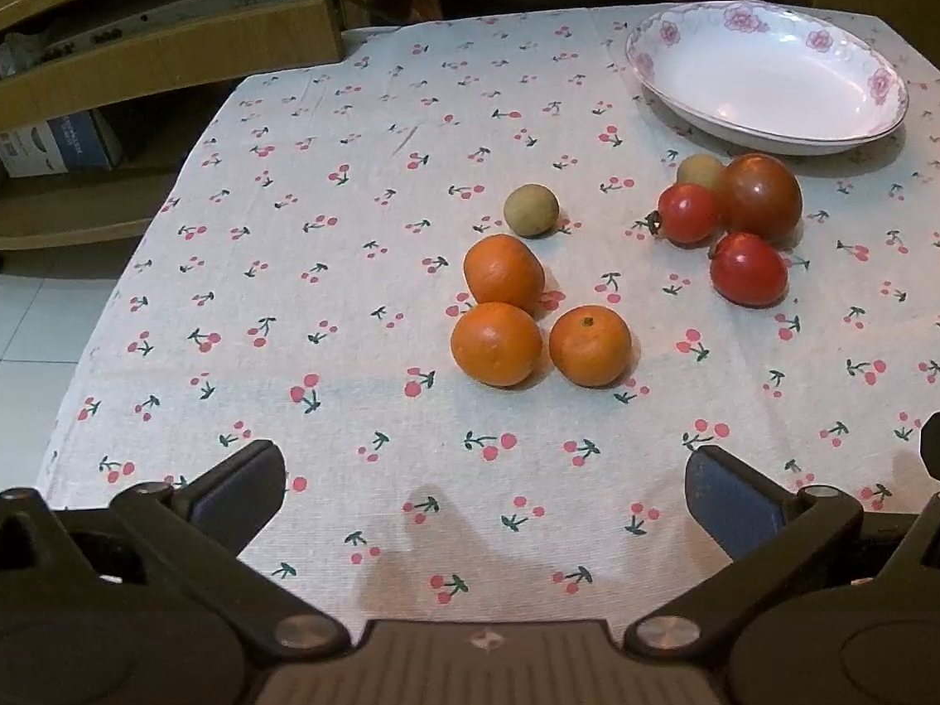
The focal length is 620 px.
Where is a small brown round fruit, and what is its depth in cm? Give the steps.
Position in the image: (532, 210)
Edges: (503, 210), (559, 210)
Size in the image = 559 - 503 = 56 px
True size: about 2.6 cm
Distance from the camera = focal length * true size / size in the image = 620 * 2.6 / 56 = 28.8 cm
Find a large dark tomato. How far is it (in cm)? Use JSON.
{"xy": [761, 195], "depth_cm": 25.0}
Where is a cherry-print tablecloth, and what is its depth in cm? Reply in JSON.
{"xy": [359, 228], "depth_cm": 30.8}
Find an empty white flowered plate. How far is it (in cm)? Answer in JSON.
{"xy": [765, 79], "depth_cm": 35.8}
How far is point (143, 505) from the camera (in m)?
0.084
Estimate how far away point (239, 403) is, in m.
0.238
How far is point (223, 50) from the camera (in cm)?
43.7
